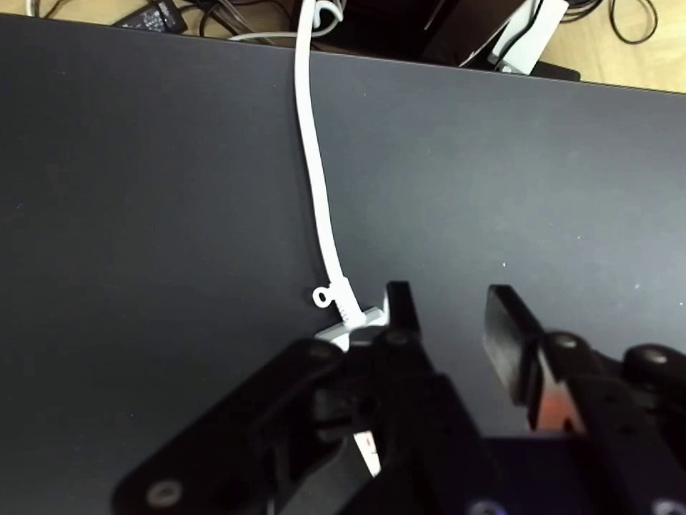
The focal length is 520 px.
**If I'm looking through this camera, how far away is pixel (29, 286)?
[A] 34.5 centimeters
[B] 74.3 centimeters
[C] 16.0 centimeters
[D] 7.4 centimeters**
[A] 34.5 centimeters

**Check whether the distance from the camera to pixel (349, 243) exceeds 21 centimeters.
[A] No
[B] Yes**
[B] Yes

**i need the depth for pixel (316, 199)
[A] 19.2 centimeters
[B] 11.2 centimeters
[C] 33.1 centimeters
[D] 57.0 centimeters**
[C] 33.1 centimeters

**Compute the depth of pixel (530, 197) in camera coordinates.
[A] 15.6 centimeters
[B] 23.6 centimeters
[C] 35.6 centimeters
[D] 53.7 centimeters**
[C] 35.6 centimeters

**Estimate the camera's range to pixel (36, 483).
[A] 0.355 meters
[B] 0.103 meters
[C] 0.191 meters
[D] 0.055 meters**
[A] 0.355 meters

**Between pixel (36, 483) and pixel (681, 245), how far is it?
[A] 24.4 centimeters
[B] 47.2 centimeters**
[B] 47.2 centimeters

